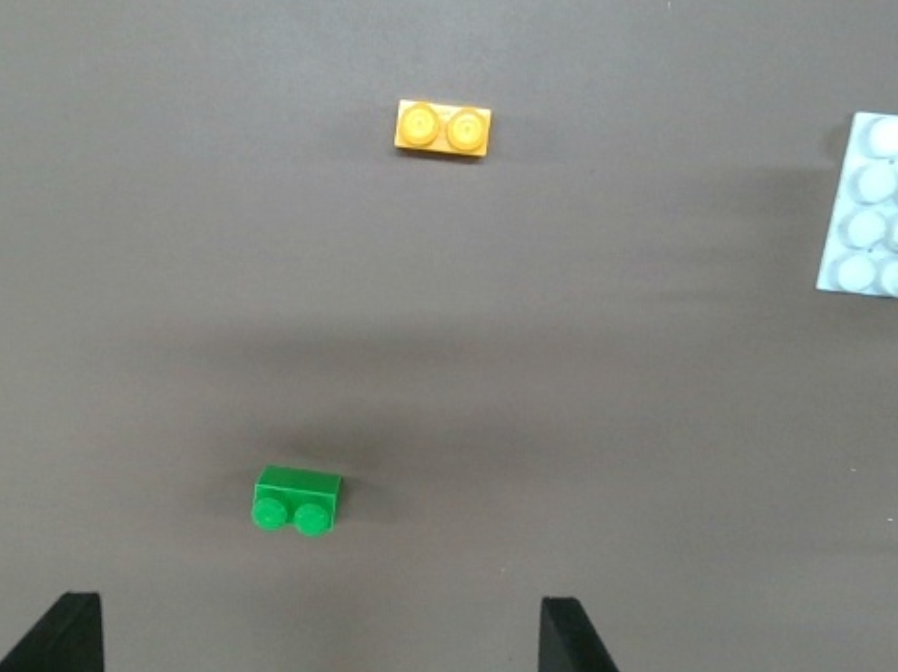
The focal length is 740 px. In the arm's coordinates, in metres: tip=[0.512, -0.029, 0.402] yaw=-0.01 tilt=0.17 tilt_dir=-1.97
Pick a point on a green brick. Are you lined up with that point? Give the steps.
Green brick: at (295, 496)
Going straight down, the gripper lands at: (393, 279)
Error right in the image ~ -0.073 m
Error up in the image ~ -0.158 m
Image right, in the arm's axes = (cos(yaw), sin(yaw)) = (cos(-0.01), sin(-0.01)) = (1.000, -0.010)
Image up, in the arm's axes = (-sin(yaw), cos(yaw)) = (0.010, 1.000)
Move = error right * image right + error up * image up = -0.073 * (1.000, -0.010) + (-0.158) * (0.010, 1.000) = (-0.075, -0.157) m
Target = tip + move = (0.512, -0.029) + (-0.075, -0.157) = (0.437, -0.186) m
Length of the move = sqrt((-0.075)**2 + (-0.157)**2) = 0.174 m
Lined up (within 0.02 m)? 0.174 >= 0.02, so no
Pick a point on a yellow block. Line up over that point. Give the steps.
Yellow block: at (427, 127)
Going straight down, the gripper lands at: (393, 279)
Error right in the image ~ 0.026 m
Error up in the image ~ 0.110 m
Image right, in the arm's axes = (cos(yaw), sin(yaw)) = (cos(-0.01), sin(-0.01)) = (1.000, -0.010)
Image up, in the arm's axes = (-sin(yaw), cos(yaw)) = (0.010, 1.000)
Move = error right * image right + error up * image up = 0.026 * (1.000, -0.010) + 0.110 * (0.010, 1.000) = (0.027, 0.110) m
Target = tip + move = (0.512, -0.029) + (0.027, 0.110) = (0.539, 0.081) m
Length of the move = sqrt(0.027**2 + 0.110**2) = 0.113 m
Lined up to begin with (within 0.02 m)? 0.113 >= 0.02, so no
